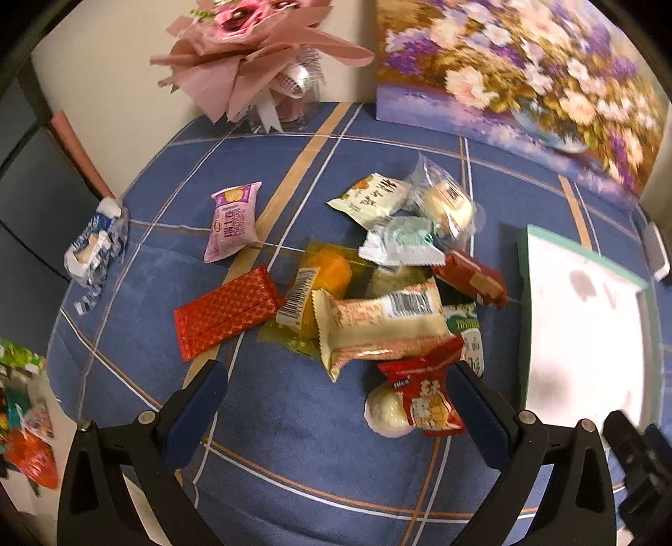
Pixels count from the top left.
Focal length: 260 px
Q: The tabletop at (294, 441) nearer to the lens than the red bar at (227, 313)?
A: Yes.
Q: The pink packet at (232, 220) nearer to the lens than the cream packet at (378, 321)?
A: No.
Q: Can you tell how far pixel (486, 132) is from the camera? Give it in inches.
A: Depth: 11.1 inches.
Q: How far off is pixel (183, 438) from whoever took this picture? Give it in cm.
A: That's 5.7 centimeters.
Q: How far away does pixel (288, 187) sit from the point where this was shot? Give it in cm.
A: Its depth is about 28.9 centimeters.
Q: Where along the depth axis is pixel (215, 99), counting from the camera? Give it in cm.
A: Maybe 23.8 centimeters.
